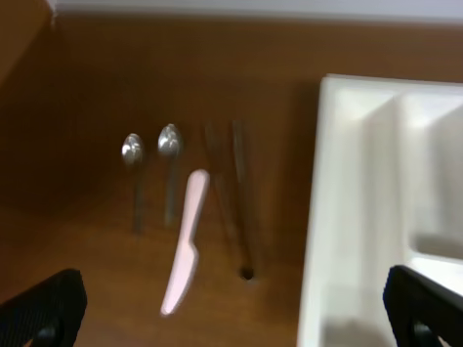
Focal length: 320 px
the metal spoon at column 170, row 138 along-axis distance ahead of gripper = 34.1 centimetres.
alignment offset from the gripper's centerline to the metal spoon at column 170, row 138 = Left: 9.3 centimetres / down: 7.8 centimetres.
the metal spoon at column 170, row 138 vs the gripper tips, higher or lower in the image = Higher.
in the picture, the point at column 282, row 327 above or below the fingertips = Below.
